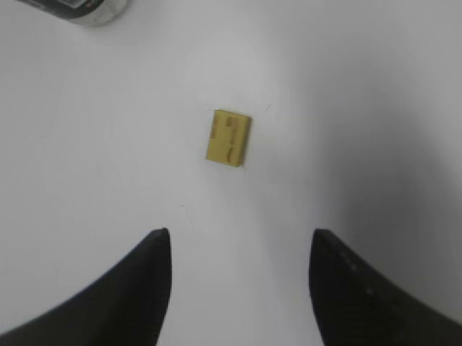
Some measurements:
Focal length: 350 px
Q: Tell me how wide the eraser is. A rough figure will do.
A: roughly 23 millimetres
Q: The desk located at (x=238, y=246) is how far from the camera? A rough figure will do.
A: roughly 230 millimetres
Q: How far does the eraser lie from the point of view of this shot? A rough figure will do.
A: roughly 213 millimetres
